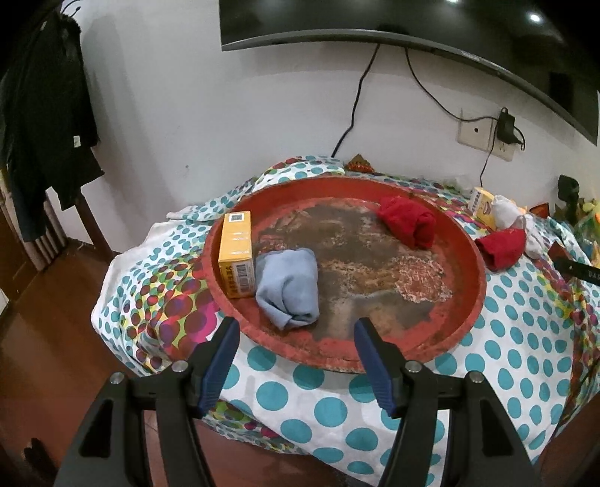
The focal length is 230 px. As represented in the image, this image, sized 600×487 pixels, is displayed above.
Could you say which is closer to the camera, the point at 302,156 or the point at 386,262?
the point at 386,262

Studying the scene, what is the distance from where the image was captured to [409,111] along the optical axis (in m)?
0.387

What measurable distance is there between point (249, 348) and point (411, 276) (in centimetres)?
19.4

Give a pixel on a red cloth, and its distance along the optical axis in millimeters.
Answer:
(409, 221), 265 millimeters

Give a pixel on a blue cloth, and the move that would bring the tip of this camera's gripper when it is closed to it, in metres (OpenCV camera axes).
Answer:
(289, 289), offset (-0.006, -0.009, 0.056)

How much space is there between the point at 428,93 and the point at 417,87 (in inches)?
1.06

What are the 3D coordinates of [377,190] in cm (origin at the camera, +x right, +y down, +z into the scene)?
(13.7, -11.5, 36.5)

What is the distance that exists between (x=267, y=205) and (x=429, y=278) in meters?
0.254

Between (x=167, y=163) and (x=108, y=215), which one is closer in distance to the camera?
(x=167, y=163)

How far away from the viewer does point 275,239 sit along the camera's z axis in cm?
30.5

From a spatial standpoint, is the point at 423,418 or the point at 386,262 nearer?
the point at 423,418

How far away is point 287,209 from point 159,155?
0.586 metres

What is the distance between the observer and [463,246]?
24.0cm

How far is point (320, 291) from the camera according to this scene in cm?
23.5

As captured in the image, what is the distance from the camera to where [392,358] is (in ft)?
0.255

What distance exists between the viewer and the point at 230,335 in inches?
3.87

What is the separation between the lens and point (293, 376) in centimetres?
16.7

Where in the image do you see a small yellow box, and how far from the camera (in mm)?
[482, 200], 332 mm

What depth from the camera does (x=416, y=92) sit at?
0.349m

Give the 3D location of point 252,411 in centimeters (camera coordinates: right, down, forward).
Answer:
(-3.4, 12.0, 14.8)
